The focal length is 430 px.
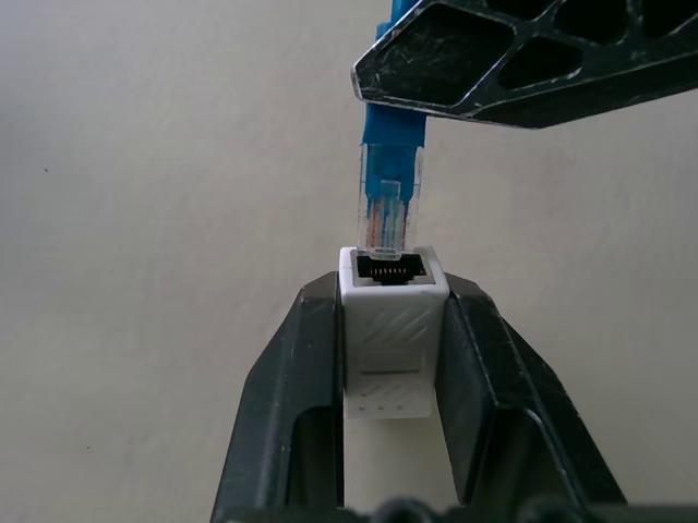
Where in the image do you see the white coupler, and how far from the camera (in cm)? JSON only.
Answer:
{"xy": [390, 328], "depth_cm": 8.1}

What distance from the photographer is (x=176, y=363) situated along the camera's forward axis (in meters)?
0.112

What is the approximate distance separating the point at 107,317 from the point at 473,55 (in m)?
0.110

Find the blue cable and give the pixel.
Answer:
(390, 202)

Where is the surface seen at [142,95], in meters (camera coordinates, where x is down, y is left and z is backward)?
(-0.060, 0.074, -0.152)

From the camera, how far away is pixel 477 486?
0.066m

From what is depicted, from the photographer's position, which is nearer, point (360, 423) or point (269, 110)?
point (360, 423)

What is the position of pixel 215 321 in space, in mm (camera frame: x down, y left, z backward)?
(16, 36, -116)

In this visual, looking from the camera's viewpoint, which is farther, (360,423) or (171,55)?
(171,55)

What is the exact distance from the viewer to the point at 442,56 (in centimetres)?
6.5

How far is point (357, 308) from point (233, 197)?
0.072 meters

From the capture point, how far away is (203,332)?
0.378 ft

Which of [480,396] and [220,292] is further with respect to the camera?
[220,292]

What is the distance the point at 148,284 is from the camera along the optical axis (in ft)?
0.396

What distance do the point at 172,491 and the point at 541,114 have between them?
0.361ft

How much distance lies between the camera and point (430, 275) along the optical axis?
0.275 feet

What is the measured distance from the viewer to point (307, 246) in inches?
4.97

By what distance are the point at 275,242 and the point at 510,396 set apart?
0.275 ft

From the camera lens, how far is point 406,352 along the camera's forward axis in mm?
83
